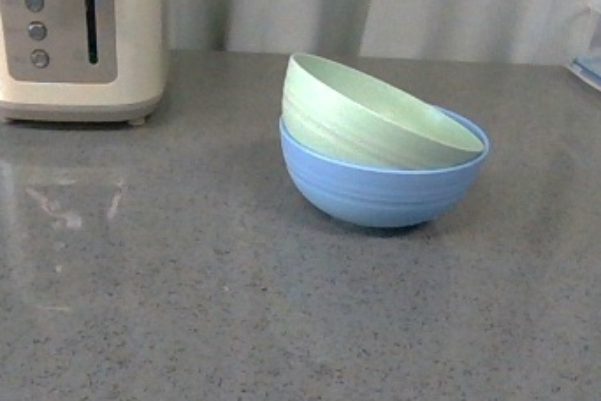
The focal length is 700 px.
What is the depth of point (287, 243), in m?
0.436
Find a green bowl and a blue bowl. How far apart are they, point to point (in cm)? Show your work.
Green bowl: pixel (352, 116), depth ≈ 39.6 cm
Blue bowl: pixel (371, 196), depth ≈ 41.3 cm
Difference across the image ≈ 4.5 cm
Depth difference = 41.3 - 39.6 = 1.7 cm
Straight-line distance = √(difference across the image² + depth difference²) = √(4.5² + 1.7²) = 4.8 cm
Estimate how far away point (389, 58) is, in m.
0.810
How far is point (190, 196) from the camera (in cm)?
48.8
